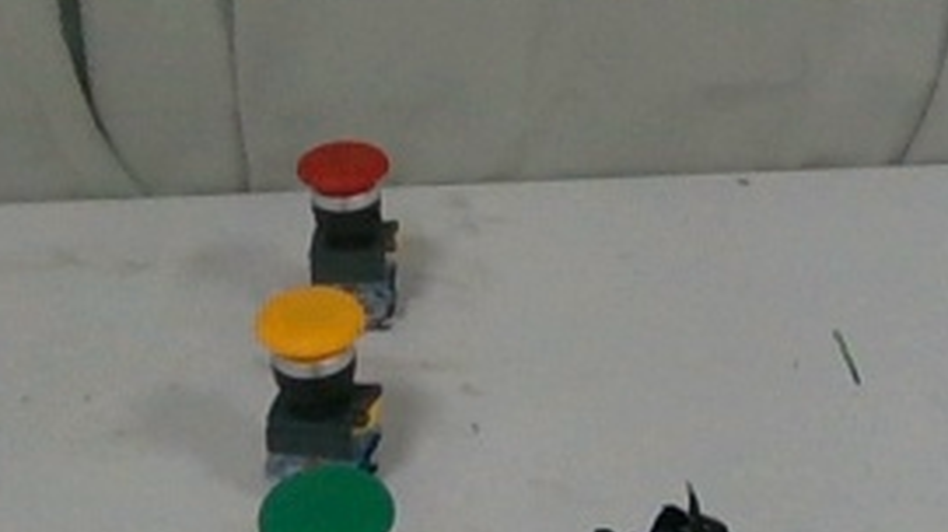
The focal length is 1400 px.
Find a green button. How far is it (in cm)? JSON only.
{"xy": [330, 516], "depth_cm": 38.7}
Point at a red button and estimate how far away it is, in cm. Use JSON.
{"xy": [344, 166], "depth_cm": 57.5}
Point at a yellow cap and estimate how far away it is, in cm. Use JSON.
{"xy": [306, 323], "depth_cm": 47.2}
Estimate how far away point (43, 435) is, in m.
0.55
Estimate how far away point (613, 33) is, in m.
0.66
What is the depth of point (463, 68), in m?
0.67
